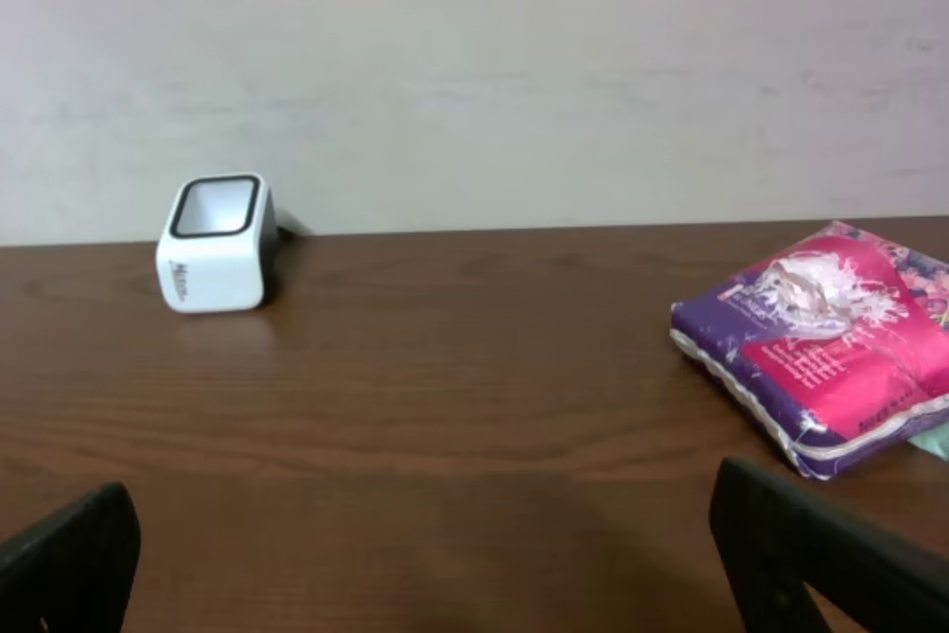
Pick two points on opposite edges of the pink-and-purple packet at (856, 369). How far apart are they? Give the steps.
Real size ≈ 12.7 cm
Opposite edges: (792, 246), (894, 443)
Size in pixels = √((894 - 792)² + (443 - 246)²) = 222 px
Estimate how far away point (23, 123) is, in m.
0.59
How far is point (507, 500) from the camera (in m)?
0.30
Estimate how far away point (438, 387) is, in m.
0.39
